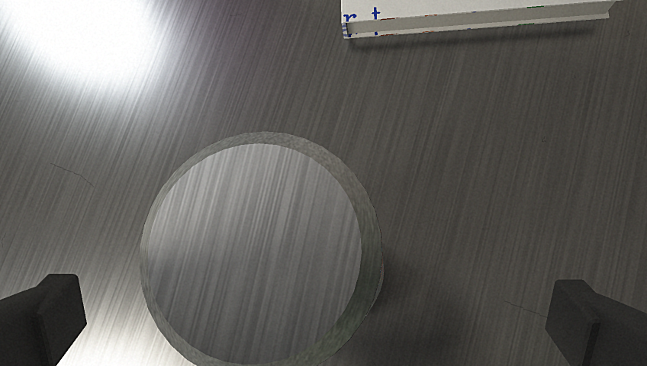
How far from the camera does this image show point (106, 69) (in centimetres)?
26.6

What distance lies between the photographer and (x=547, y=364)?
206mm

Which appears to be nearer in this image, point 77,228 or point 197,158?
point 197,158

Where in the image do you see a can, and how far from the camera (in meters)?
[261,253], 0.097 meters

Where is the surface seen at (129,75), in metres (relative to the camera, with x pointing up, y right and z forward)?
(0.060, -0.108, 0.263)

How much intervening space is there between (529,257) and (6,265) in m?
0.26

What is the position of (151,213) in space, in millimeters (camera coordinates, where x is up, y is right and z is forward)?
(-7, -38, 104)

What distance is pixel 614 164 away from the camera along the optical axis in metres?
0.22

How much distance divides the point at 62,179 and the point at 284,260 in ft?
0.68

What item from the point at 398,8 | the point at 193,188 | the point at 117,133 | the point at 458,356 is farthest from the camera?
the point at 117,133

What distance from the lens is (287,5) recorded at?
260mm

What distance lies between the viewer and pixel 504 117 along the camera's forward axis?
23.2 cm

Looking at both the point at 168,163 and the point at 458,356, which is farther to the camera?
the point at 168,163

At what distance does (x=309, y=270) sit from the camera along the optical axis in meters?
0.10

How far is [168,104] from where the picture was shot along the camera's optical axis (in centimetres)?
25.6

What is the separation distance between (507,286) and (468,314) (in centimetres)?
2.2

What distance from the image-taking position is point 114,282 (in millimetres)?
239

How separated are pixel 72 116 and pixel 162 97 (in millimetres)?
52
